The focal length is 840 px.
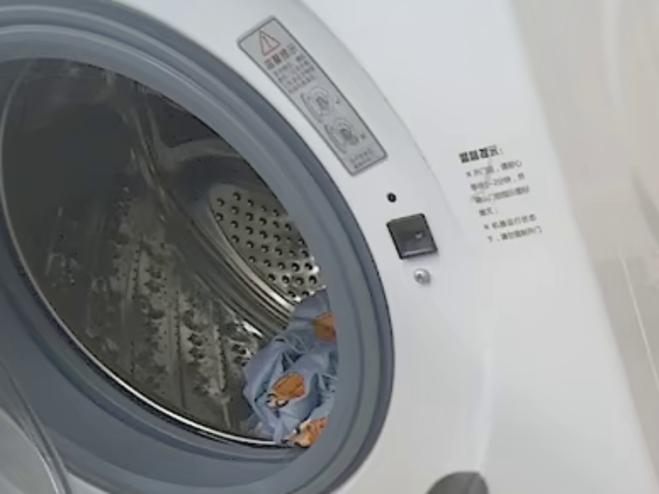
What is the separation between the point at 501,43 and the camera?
1.283 ft

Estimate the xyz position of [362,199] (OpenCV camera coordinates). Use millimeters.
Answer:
(18, -25, 476)

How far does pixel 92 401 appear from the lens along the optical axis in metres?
0.700

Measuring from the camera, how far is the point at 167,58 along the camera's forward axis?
49.5cm

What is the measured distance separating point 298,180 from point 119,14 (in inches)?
4.45

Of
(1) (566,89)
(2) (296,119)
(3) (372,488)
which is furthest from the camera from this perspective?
(3) (372,488)

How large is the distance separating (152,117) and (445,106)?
584 millimetres

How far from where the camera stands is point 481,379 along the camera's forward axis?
0.479 meters

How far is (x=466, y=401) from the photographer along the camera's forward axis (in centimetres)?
49.2

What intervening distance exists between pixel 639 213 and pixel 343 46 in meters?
0.193

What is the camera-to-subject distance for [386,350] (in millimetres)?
508

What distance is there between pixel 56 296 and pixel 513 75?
0.470 metres

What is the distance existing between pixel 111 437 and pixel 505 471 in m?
0.321

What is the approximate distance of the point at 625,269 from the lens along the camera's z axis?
1.491ft

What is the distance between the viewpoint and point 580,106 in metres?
0.437

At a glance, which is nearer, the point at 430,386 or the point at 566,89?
the point at 566,89

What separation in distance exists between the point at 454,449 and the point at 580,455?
8.7 centimetres

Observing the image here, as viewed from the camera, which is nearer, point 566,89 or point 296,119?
point 566,89

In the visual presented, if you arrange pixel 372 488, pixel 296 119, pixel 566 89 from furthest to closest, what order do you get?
pixel 372 488 > pixel 296 119 > pixel 566 89

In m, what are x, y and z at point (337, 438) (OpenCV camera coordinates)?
(0.001, 0.119, 0.544)

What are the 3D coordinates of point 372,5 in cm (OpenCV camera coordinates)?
(2.2, -10.5, 41.5)

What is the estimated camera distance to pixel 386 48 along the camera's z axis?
1.374 ft
